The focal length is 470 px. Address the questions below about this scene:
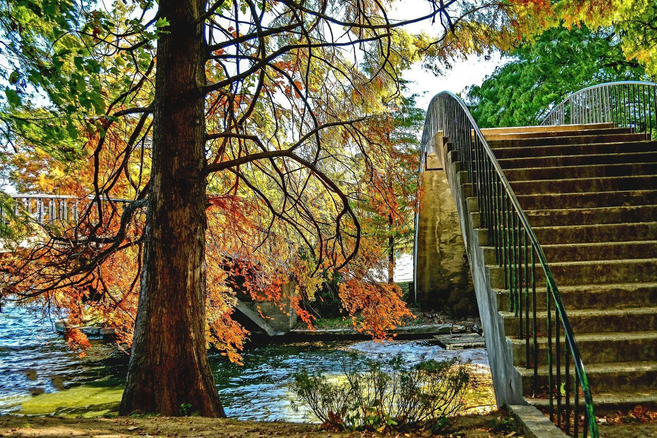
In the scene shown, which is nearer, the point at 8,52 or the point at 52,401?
the point at 8,52

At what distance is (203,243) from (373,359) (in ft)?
34.1

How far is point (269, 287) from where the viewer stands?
9.52m

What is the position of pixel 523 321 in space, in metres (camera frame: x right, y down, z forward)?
(1.83, 0.96, 4.43)

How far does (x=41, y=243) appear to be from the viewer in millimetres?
7391

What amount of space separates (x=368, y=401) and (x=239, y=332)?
20.9 ft

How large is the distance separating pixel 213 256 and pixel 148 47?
520 cm

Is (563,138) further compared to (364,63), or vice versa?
(364,63)

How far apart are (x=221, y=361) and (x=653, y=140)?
44.3 feet

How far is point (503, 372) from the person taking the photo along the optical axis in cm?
452

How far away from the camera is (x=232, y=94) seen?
6.04 metres

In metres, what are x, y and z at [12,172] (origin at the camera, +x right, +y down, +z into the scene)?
(-6.58, -0.96, 9.84)

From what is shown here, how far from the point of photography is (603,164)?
681 cm

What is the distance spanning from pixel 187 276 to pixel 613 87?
9695 mm

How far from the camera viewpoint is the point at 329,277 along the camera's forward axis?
8383mm

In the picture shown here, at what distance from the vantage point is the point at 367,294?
8.48m

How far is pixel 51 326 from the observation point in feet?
65.6

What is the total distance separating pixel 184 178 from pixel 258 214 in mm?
3409

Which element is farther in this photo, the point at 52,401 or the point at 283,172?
the point at 52,401

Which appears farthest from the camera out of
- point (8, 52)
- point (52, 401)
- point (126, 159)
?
point (52, 401)

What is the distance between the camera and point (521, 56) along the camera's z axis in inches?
824

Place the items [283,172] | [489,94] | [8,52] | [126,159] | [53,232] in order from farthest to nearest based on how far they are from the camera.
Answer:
1. [489,94]
2. [283,172]
3. [53,232]
4. [126,159]
5. [8,52]

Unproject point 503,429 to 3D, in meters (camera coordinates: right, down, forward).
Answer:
(1.41, 1.69, 3.80)
